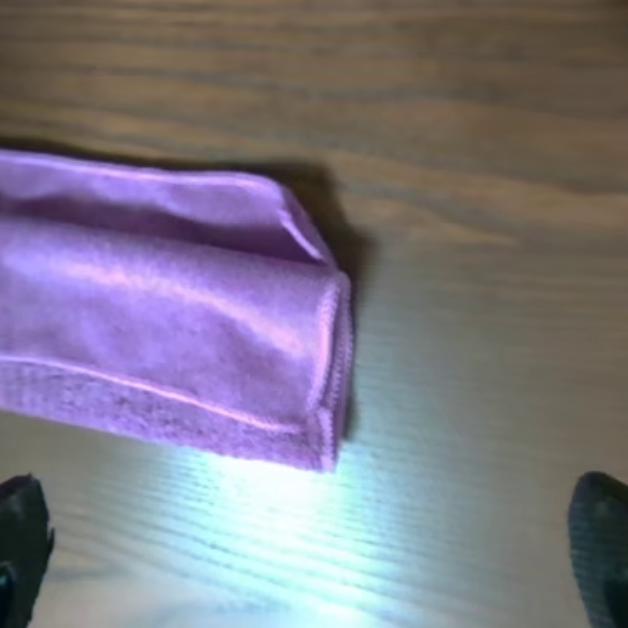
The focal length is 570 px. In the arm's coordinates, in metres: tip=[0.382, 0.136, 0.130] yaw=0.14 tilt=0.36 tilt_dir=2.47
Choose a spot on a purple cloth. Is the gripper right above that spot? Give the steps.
Purple cloth: at (102, 297)
Spot straight below the gripper: (390, 341)
Gap right in the image ≈ -0.129 m
Gap up in the image ≈ 0.014 m
Image right, in the arm's axes = (cos(yaw), sin(yaw)) = (cos(0.14), sin(0.14)) = (0.990, 0.140)
Image up, in the arm's axes = (-sin(yaw), cos(yaw)) = (-0.140, 0.990)
Move = gap right * image right + gap up * image up = -0.129 * (0.990, 0.140) + 0.014 * (-0.140, 0.990) = (-0.130, -0.004) m
Goal = tip + move = (0.382, 0.136) + (-0.130, -0.004) = (0.252, 0.132) m
Length of the move = sqrt((-0.130)^2 + (-0.004)^2) = 0.130 m
Lined up (within 0.02 m)? 0.130 >= 0.02, so no
